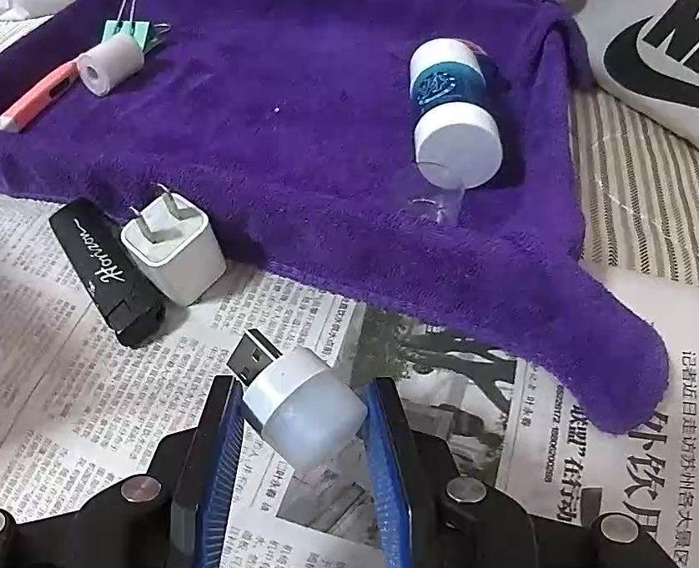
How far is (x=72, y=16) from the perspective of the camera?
0.29 metres

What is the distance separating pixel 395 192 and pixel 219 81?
0.436ft

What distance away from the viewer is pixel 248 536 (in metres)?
0.13

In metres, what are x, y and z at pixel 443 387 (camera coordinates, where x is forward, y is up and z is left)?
(0.165, -0.034, -0.031)

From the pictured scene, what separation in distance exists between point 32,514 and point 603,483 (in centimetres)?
18.3

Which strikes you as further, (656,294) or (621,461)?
(656,294)

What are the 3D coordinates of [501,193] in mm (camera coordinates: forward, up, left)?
(213, 38, -66)

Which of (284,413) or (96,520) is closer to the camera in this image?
(96,520)

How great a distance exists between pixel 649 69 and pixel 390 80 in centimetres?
15.0

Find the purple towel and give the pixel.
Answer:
(294,127)

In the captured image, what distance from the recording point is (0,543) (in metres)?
0.06

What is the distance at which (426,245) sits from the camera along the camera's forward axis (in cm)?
15.5

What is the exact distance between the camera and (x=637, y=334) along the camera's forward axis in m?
0.14

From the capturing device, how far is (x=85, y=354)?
0.555 ft

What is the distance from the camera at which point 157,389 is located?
0.16m

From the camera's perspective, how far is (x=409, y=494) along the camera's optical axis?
0.08m

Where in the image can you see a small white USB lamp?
[304,408]

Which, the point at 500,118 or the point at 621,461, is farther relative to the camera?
the point at 500,118

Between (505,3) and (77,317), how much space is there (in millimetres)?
286
